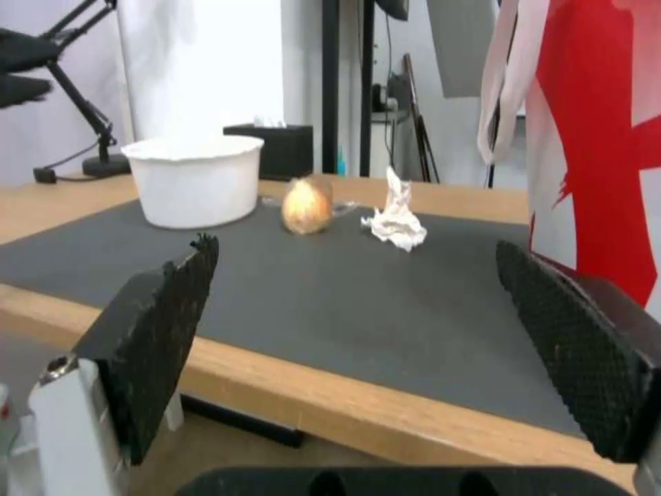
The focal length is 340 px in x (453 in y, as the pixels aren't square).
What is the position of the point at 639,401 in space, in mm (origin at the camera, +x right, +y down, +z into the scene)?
(65, 25, 70)

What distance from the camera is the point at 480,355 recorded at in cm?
30.1

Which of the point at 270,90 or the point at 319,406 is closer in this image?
the point at 319,406

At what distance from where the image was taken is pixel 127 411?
0.07 metres

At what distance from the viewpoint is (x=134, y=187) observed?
0.78m

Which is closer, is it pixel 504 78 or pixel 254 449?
pixel 504 78

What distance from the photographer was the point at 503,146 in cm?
29.2

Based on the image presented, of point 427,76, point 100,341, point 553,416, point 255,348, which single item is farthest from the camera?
point 427,76

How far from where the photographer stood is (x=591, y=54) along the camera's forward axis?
0.21 meters

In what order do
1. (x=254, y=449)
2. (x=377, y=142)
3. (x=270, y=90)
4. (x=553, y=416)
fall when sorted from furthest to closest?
(x=377, y=142) → (x=254, y=449) → (x=270, y=90) → (x=553, y=416)

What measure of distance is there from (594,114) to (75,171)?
117.5cm

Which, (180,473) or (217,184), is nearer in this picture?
(217,184)

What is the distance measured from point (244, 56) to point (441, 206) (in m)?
0.63

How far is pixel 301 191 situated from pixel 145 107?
81.1cm

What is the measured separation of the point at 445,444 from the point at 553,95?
205 mm

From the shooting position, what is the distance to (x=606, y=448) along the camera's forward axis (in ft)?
0.25

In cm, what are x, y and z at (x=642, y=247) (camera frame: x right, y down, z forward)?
(18.4, 0.1, 19.5)

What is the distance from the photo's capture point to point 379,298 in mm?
377

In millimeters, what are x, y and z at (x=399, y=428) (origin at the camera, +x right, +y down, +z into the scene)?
(49, 100, 241)

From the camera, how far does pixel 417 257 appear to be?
459 mm

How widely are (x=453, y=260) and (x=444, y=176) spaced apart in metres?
2.62

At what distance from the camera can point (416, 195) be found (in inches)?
27.94

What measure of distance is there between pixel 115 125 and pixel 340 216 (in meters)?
0.88
